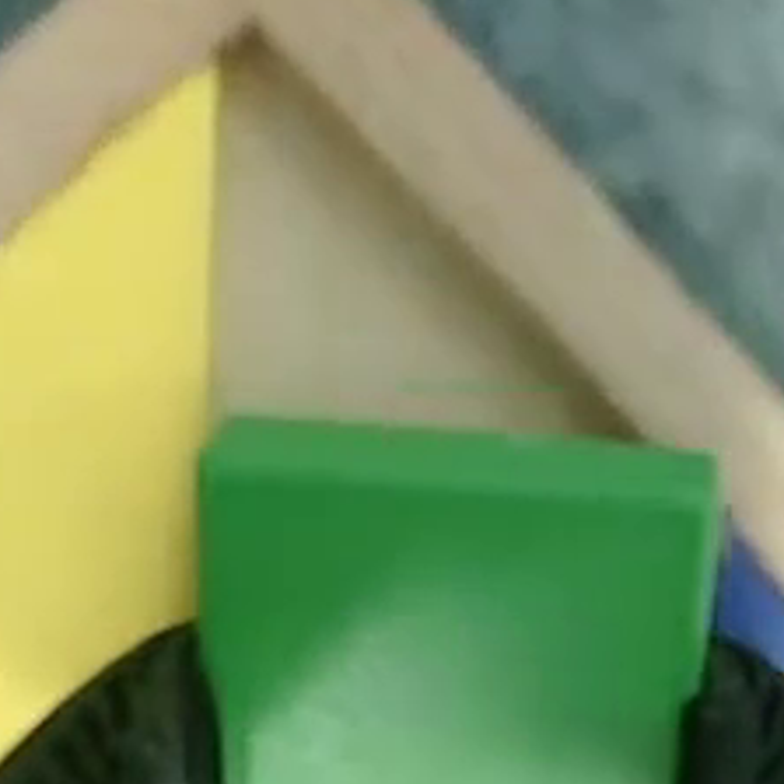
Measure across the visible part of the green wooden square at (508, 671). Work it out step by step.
Actual size: about 3.6 cm
Endpoints: (204, 637), (690, 692)
Apparent size = sqrt((690 - 204)^2 + (692 - 637)^2) = 489 px
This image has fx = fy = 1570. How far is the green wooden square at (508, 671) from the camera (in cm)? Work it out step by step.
Depth = focal length * actual size / apparent size = 1570 * 3.6 / 489 = 11.6 cm
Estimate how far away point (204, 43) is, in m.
0.12
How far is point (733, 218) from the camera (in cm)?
12.8
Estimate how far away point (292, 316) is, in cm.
12.6
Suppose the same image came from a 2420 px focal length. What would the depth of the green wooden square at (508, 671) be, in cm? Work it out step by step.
Depth = focal length * actual size / apparent size = 2420 * 3.6 / 489 = 17.8 cm
